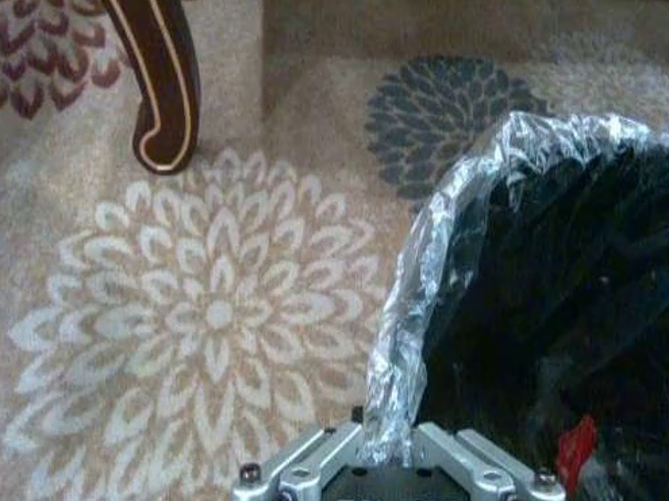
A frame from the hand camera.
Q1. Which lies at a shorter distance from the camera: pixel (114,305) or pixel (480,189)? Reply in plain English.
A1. Looks like pixel (480,189).

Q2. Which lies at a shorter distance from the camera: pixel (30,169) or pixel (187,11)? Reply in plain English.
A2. Looks like pixel (30,169).

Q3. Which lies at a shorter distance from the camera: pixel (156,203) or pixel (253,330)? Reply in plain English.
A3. Looks like pixel (253,330).

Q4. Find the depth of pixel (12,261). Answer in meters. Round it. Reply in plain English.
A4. Maybe 0.55 meters.

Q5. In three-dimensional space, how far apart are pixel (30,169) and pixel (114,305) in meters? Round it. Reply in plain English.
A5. Close to 0.22 meters.

